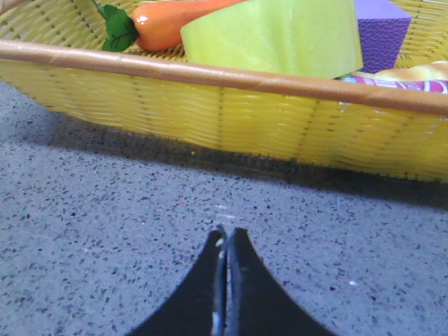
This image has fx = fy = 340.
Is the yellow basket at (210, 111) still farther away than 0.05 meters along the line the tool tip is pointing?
Yes
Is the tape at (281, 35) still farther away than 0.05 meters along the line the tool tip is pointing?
Yes
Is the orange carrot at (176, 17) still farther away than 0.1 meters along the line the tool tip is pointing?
Yes
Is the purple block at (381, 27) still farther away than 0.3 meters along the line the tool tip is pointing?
No
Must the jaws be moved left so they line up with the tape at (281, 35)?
No
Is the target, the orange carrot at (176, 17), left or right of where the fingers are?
Left
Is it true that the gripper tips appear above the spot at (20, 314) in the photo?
Yes
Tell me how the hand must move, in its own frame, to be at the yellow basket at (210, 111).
Left 0.008 meters, then up 0.031 meters, then forward 0.083 meters
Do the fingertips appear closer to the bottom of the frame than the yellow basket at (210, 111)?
Yes
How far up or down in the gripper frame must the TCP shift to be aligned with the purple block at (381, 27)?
Up 0.073 meters
